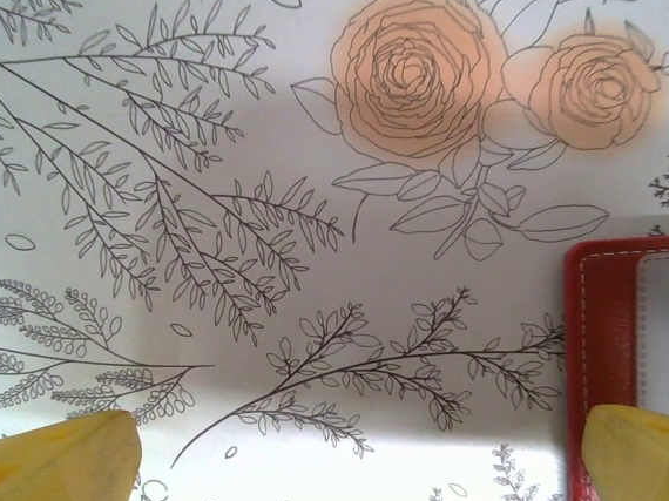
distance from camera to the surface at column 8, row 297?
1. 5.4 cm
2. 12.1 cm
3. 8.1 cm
2
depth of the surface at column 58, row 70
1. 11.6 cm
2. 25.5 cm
1
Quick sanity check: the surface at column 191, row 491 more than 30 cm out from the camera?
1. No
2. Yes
1
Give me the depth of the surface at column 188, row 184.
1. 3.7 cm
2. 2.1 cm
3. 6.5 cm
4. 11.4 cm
4
